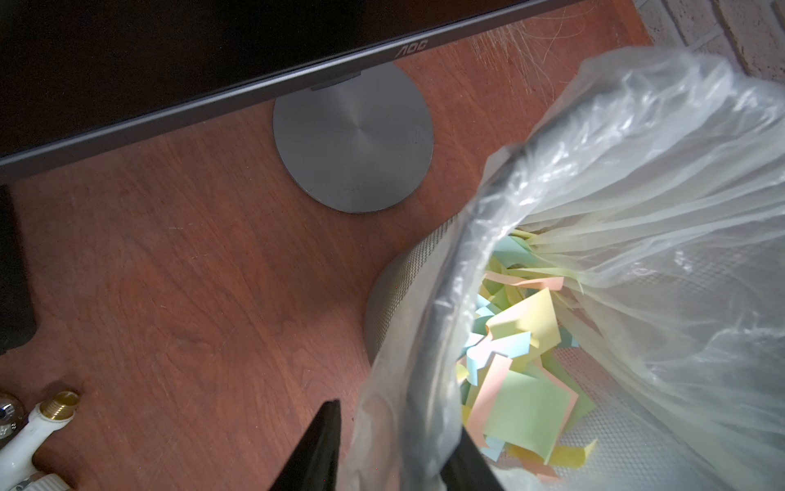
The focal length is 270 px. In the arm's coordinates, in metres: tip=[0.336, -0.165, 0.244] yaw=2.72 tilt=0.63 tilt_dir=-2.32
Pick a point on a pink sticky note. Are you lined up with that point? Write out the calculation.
Pink sticky note: pixel (500, 365)
Spot straight below the gripper: (389, 403)
Error right in the image ≈ 0.109 m
Error up in the image ≈ -0.020 m (measured parallel to the ground, though from here the point appears above the landing spot)
Image right, in the arm's axes = (cos(yaw), sin(yaw)) = (cos(2.72), sin(2.72)) = (-0.912, 0.409)
Image up, in the arm's axes = (-sin(yaw), cos(yaw)) = (-0.409, -0.912)
Move = error right × image right + error up × image up = 0.109 × (-0.912, 0.409) + (-0.020) × (-0.409, -0.912) = (-0.091, 0.063) m
Goal = tip + move = (0.336, -0.165) + (-0.091, 0.063) = (0.245, -0.102) m
Distance to move = √((-0.091)² + 0.063²) = 0.111 m
Lined up (within 0.02 m)? 0.111 ≥ 0.02, so no
